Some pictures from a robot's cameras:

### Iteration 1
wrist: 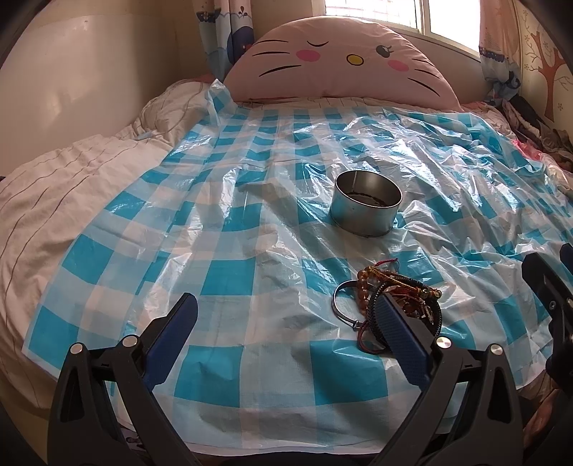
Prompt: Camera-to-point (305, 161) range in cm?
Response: 41.0 cm

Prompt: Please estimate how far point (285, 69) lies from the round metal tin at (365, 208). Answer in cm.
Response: 80.1 cm

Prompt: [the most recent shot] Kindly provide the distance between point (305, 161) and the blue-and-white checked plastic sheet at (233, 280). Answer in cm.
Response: 27.7 cm

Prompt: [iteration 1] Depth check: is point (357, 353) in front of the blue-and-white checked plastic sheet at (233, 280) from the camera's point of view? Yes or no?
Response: yes


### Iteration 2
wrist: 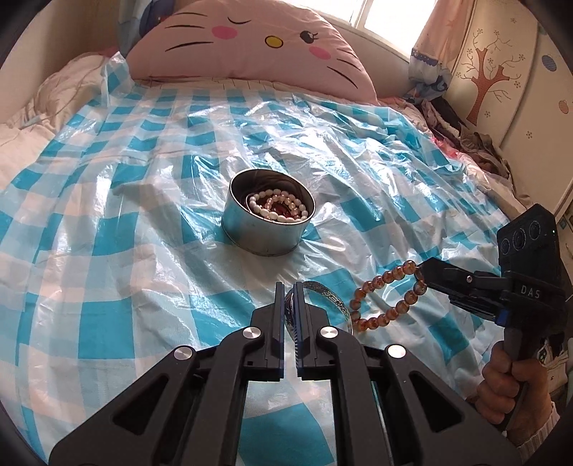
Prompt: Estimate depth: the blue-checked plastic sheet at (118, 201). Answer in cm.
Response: 21.7 cm

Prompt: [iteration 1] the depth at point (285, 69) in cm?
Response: 72.5 cm

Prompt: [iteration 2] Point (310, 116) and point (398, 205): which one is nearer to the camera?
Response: point (398, 205)


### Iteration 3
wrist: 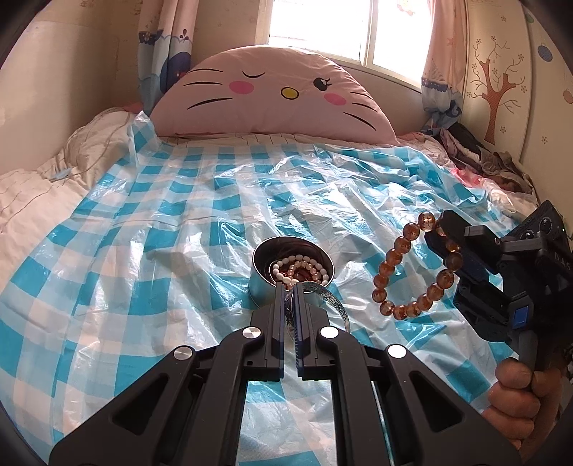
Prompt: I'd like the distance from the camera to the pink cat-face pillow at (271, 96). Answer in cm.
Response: 76.0 cm


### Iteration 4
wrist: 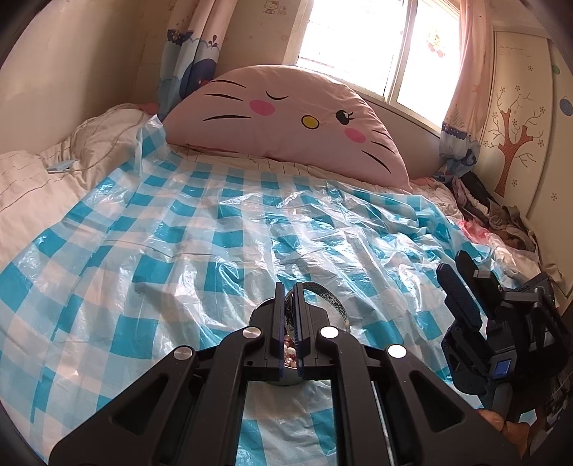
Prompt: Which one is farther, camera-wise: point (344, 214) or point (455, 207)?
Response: point (455, 207)

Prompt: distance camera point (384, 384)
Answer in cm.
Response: 5.8 cm


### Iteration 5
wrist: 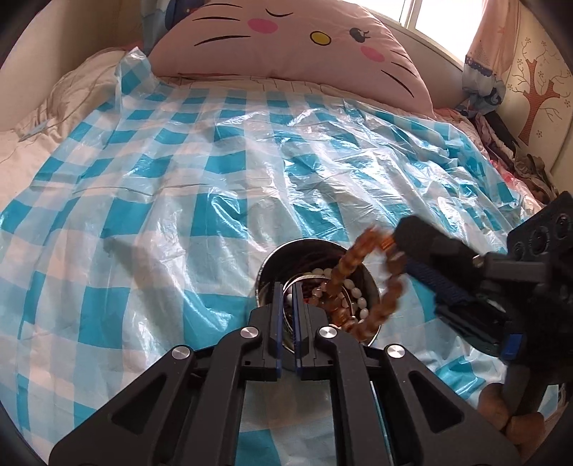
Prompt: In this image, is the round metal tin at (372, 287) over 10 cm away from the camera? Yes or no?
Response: yes

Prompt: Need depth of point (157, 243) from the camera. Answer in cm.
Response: 17.4 cm


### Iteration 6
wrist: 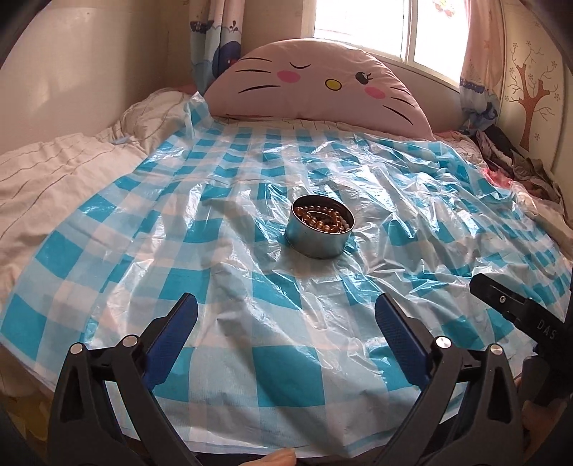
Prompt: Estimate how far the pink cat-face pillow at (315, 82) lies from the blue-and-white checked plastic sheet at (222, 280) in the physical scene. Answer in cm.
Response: 91.5 cm

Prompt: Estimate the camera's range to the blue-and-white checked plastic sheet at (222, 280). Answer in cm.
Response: 24.1 cm

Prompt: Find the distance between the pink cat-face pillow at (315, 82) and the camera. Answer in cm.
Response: 78.9 cm

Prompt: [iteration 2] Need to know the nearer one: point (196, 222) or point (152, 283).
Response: point (152, 283)

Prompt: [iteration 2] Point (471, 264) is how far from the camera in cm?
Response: 26.9 cm

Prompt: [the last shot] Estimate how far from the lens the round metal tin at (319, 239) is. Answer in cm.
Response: 29.4 cm

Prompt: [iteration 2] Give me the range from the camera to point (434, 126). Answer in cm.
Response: 101.1 cm

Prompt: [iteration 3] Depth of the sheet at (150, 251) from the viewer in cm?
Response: 28.5 cm

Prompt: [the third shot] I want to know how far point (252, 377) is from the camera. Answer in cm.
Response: 6.7 cm

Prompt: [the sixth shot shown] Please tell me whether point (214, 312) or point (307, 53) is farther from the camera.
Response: point (307, 53)

